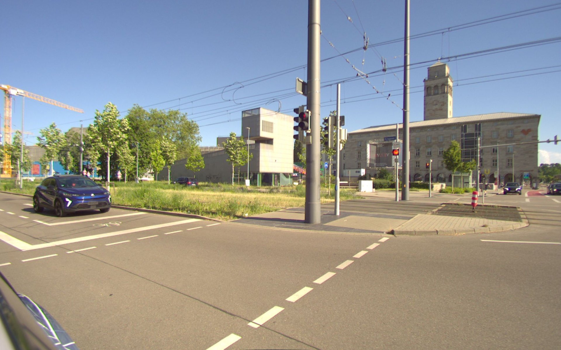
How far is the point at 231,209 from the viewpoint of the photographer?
11.8 metres

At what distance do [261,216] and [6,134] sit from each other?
48.0 m

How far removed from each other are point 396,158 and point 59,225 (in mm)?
55645

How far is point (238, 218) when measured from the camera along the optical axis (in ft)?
33.3

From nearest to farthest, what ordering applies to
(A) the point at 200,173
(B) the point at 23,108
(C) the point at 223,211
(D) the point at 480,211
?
1. (C) the point at 223,211
2. (D) the point at 480,211
3. (B) the point at 23,108
4. (A) the point at 200,173

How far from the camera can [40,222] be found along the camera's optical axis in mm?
9862

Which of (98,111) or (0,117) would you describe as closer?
(98,111)

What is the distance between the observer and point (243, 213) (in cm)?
1068

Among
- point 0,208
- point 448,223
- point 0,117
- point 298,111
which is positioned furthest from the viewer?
point 0,117

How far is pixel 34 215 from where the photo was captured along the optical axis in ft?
39.3

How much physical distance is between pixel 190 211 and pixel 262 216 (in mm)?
3113

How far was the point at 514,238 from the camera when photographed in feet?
21.0

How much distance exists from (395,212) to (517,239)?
510 centimetres

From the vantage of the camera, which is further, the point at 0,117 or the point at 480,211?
the point at 0,117

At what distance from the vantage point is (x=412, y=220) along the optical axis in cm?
892

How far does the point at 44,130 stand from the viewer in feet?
80.6

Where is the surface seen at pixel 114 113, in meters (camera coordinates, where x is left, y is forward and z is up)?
(10.13, 18.22, 3.70)

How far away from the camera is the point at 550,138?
94.9ft

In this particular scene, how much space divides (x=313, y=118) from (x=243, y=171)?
44.3 m

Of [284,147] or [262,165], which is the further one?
[284,147]

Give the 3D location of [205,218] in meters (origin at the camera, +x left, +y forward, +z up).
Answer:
(2.36, 9.71, -1.46)

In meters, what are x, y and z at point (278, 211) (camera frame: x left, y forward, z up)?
(-0.07, 11.51, -1.45)

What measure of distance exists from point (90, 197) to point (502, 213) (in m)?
16.0
